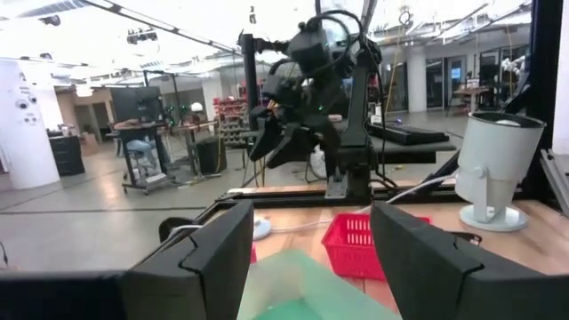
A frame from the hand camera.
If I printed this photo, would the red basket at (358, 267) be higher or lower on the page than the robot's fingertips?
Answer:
lower
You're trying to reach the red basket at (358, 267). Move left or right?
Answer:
right
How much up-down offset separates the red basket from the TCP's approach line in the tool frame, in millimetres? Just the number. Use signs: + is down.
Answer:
228
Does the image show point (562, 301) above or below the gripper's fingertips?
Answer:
below
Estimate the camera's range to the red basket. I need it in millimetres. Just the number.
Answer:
414
